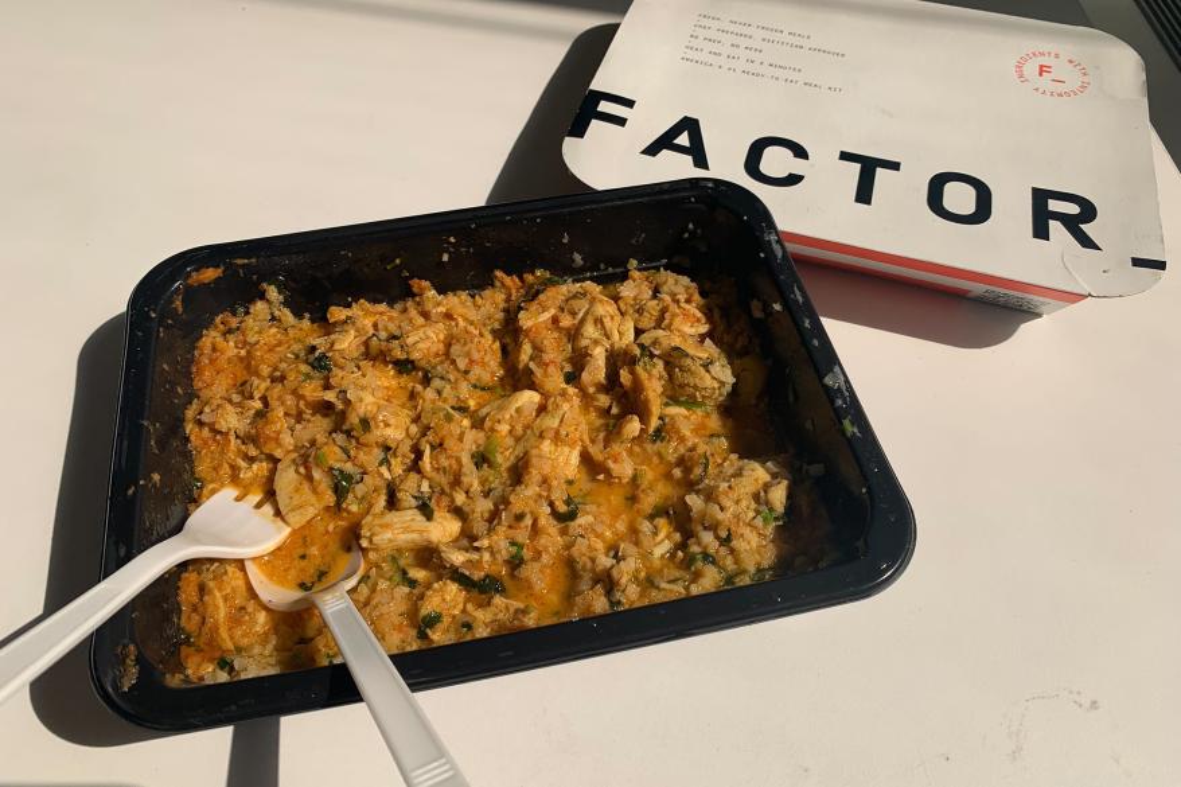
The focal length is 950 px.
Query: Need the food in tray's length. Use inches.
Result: I make the food in tray about 6.6 inches.
